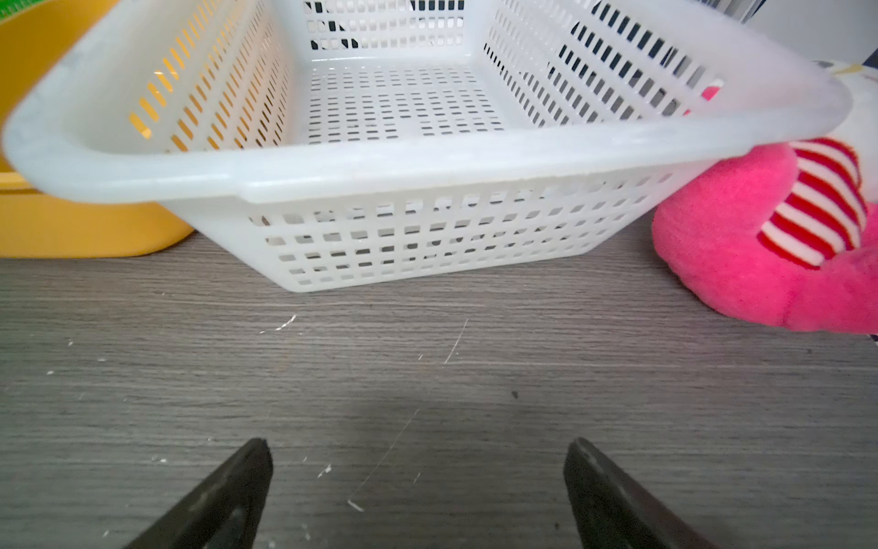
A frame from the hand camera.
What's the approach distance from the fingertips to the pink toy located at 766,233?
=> 7.4 cm.
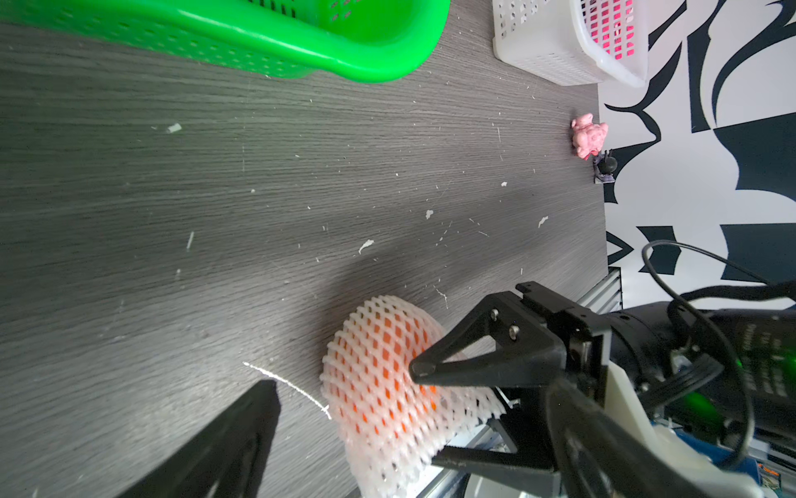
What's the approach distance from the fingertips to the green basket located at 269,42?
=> 4.6 cm.
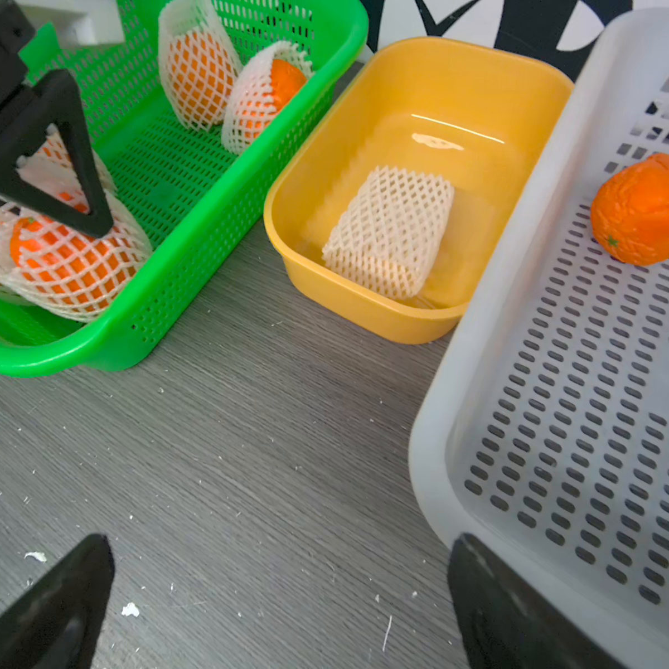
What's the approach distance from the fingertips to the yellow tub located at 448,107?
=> 34.5 cm.
